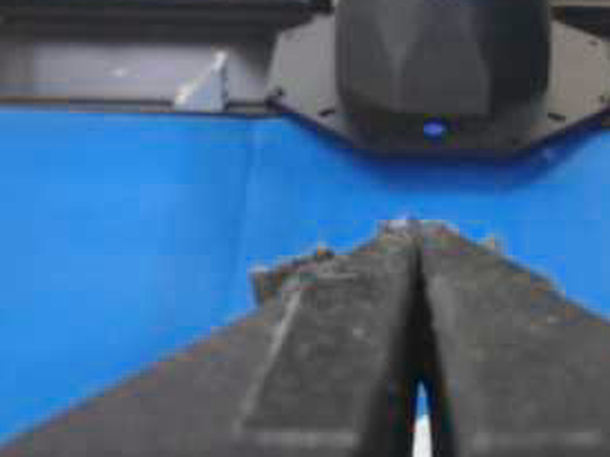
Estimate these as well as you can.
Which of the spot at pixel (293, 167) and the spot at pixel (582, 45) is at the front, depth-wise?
The spot at pixel (293, 167)
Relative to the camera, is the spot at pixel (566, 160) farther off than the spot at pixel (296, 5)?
No
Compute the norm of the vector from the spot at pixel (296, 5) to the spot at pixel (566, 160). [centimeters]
22.9 centimeters
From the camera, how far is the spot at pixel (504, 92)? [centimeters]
75.1 centimeters
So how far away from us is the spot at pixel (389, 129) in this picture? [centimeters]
73.5 centimeters
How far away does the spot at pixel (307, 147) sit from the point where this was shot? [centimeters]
73.6 centimeters
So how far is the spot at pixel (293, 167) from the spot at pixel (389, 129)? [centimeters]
5.5 centimeters
